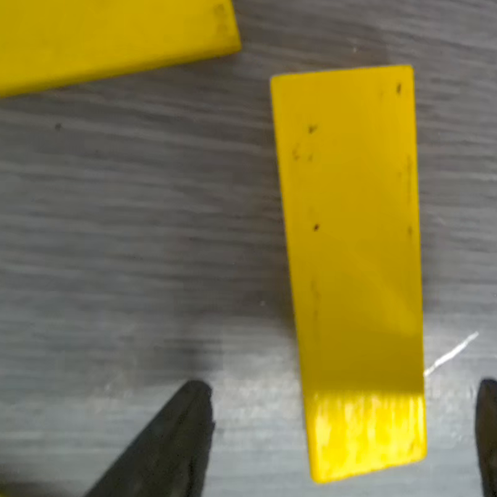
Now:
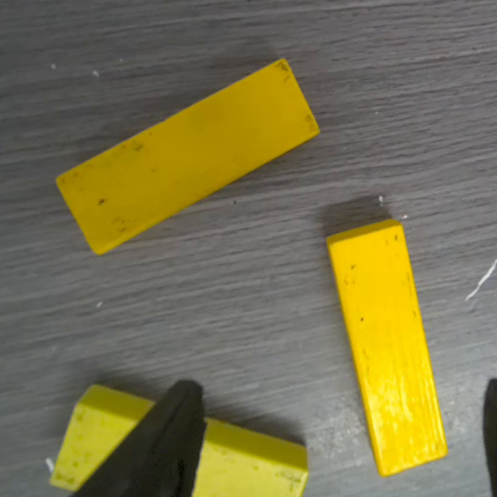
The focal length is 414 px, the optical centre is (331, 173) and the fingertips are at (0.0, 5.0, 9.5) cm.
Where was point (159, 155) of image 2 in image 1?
out of view
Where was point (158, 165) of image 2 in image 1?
out of view
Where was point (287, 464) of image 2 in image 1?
out of view
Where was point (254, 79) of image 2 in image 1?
out of view
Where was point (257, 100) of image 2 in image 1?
out of view
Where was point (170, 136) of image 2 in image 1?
out of view
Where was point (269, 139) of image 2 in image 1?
[131, 26]
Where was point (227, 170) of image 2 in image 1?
[29, 62]
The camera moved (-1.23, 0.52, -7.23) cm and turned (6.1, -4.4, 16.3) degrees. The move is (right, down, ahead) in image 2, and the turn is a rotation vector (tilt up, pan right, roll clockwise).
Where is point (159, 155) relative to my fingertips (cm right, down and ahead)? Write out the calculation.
In image 1: out of view, so can't triangulate
Depth ≈ 14.7 cm
Right of the camera = (x - centre x) * depth / focal length = (159 - 331) * 14.7 / 414 = -6.1 cm
Down from the camera = (y - centre y) * depth / focal length = (155 - 173) * 14.7 / 414 = -0.6 cm
Offset = (right, down, depth) - fingertips = (-6.1, -0.6, 14.7) - (0.0, 5.0, 9.5) = (-6.1, -5.6, 5.2) cm
Is that point where the fingertips would close? no
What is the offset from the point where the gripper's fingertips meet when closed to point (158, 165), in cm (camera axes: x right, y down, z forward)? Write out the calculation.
In image 1: out of view, so can't triangulate
Depth ≈ 14.7 cm
Right of the camera = (x - centre x) * depth / focal length = (158 - 331) * 14.7 / 414 = -6.1 cm
Down from the camera = (y - centre y) * depth / focal length = (165 - 173) * 14.7 / 414 = -0.3 cm
Offset = (right, down, depth) - fingertips = (-6.1, -0.3, 14.7) - (0.0, 5.0, 9.5) = (-6.1, -5.3, 5.2) cm
Is that point where the fingertips would close? no
